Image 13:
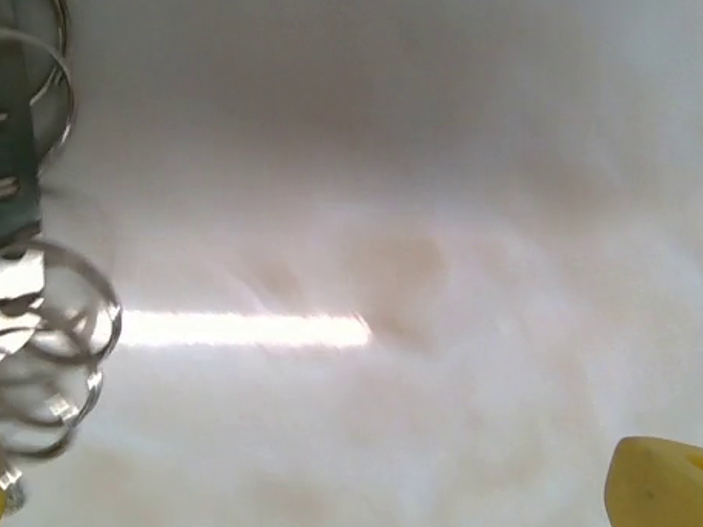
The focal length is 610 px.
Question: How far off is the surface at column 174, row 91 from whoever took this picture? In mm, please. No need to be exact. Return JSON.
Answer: {"result_mm": 87}

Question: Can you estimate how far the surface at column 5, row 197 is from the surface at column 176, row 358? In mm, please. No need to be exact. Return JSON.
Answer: {"result_mm": 40}

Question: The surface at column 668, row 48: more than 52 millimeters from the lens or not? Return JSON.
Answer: {"result": true}

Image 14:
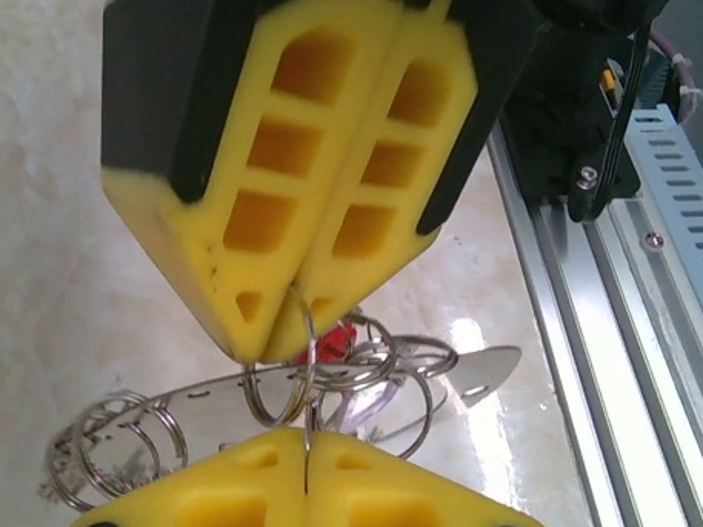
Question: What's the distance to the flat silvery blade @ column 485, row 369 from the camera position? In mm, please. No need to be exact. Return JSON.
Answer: {"result_mm": 309}

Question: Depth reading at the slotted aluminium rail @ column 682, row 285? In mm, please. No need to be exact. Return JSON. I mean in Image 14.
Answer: {"result_mm": 346}

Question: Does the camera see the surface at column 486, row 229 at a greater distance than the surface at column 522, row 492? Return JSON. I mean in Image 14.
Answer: {"result": true}

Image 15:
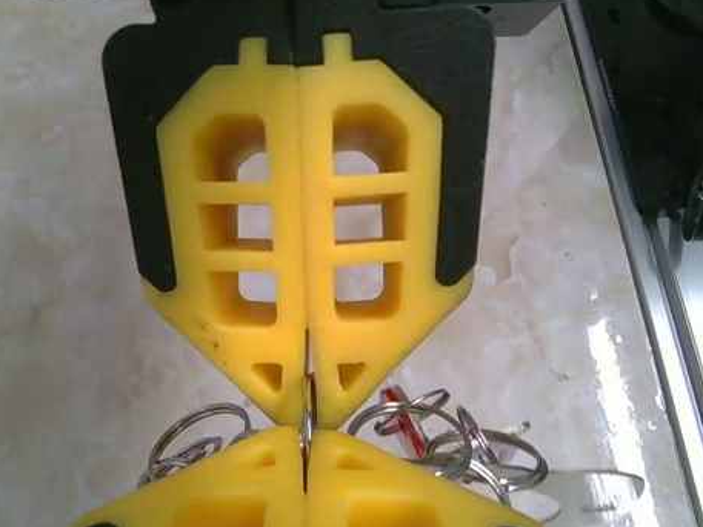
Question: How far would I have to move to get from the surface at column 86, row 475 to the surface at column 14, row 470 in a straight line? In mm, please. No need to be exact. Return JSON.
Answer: {"result_mm": 44}

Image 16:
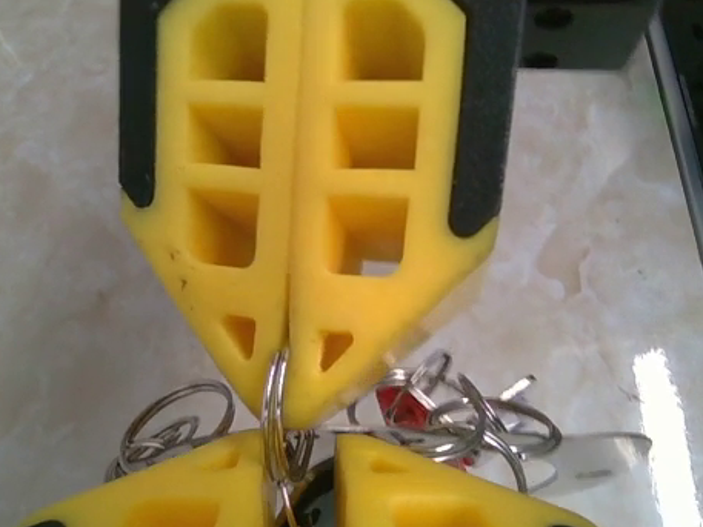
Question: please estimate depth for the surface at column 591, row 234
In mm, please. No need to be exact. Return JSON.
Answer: {"result_mm": 368}

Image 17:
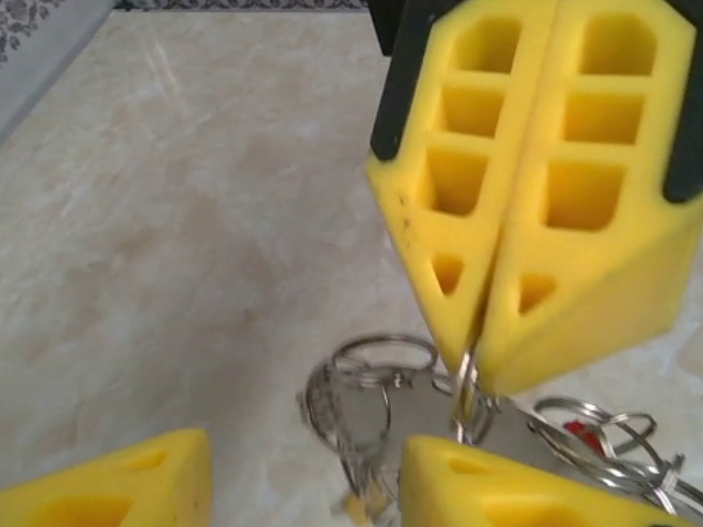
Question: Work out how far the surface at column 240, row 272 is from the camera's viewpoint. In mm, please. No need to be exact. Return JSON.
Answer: {"result_mm": 455}

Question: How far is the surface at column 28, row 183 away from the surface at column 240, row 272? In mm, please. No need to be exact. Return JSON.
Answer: {"result_mm": 261}

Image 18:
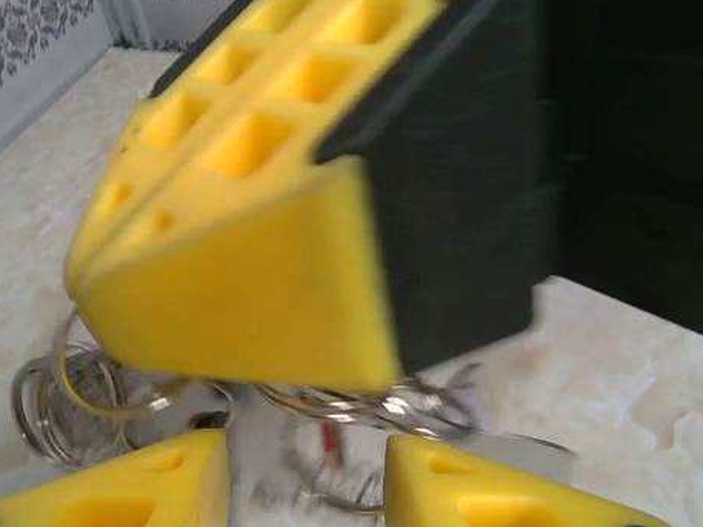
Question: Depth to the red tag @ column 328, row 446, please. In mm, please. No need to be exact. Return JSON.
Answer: {"result_mm": 375}

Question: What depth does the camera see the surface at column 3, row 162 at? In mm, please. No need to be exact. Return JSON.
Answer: {"result_mm": 605}

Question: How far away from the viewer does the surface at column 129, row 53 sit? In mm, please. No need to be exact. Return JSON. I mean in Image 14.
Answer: {"result_mm": 91}

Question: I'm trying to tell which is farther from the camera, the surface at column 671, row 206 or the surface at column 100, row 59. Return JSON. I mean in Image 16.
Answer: {"result": "surface at column 100, row 59"}

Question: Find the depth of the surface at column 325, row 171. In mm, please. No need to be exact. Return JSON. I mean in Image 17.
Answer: {"result_mm": 508}

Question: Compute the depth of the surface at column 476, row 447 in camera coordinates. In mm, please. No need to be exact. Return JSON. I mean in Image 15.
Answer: {"result_mm": 316}

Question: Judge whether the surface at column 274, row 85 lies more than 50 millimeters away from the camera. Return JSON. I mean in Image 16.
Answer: {"result": true}

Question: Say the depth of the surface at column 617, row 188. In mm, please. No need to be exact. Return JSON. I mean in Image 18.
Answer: {"result_mm": 102}

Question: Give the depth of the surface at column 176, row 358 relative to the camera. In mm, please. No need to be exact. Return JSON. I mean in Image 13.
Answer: {"result_mm": 108}

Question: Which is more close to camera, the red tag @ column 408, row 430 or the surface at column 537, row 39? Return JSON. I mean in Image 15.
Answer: {"result": "red tag @ column 408, row 430"}

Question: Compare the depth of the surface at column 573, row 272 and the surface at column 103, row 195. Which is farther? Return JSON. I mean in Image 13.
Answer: {"result": "surface at column 573, row 272"}

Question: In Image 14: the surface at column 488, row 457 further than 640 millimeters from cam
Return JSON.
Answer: {"result": false}

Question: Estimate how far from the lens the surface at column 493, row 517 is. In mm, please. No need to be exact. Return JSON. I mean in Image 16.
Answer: {"result_mm": 70}

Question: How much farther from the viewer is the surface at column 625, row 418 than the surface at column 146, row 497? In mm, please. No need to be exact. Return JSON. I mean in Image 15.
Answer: {"result_mm": 249}

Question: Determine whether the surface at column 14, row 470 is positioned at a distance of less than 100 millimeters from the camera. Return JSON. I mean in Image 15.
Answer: {"result": false}

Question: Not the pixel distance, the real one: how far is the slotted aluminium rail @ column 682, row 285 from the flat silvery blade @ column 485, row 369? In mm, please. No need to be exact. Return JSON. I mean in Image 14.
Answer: {"result_mm": 128}

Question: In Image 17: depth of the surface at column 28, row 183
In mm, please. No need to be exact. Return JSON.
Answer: {"result_mm": 554}

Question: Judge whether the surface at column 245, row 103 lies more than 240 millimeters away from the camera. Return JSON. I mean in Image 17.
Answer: {"result": true}

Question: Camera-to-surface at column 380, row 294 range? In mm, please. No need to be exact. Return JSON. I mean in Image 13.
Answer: {"result_mm": 119}

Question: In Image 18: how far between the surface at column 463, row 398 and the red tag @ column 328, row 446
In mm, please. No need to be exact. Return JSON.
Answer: {"result_mm": 90}

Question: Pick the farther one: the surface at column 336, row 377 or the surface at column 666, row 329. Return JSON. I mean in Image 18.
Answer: {"result": "surface at column 666, row 329"}

